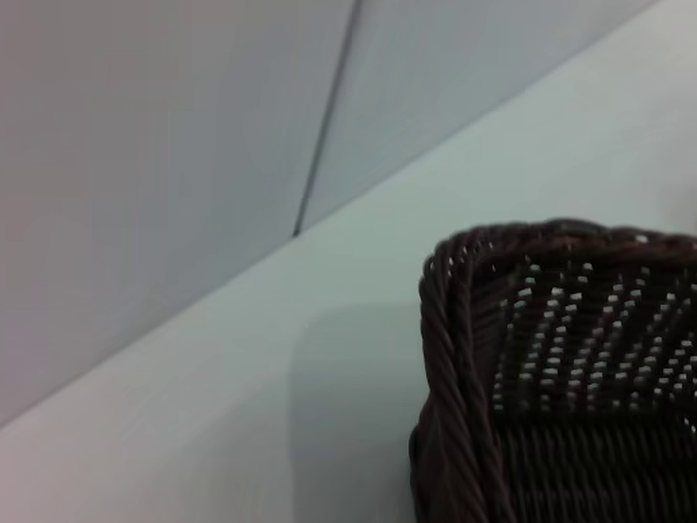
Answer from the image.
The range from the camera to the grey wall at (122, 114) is eleven inches.
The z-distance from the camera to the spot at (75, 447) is fifteen inches.
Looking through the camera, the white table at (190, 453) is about fifteen inches away.
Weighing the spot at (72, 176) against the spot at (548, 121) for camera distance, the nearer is the spot at (72, 176).
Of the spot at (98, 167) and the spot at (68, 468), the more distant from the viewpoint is the spot at (68, 468).
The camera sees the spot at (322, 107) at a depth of fifteen inches.
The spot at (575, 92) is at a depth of twenty-three inches.
